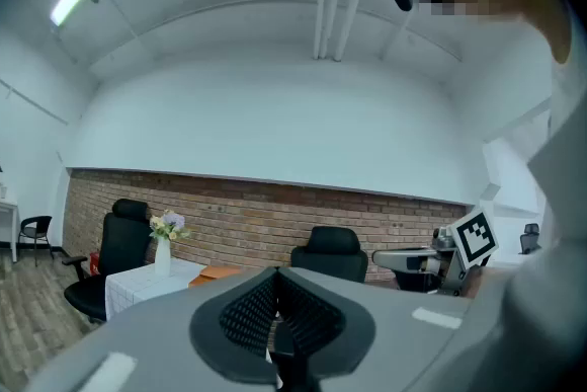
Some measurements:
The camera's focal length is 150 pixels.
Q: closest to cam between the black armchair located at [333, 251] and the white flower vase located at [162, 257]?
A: the white flower vase
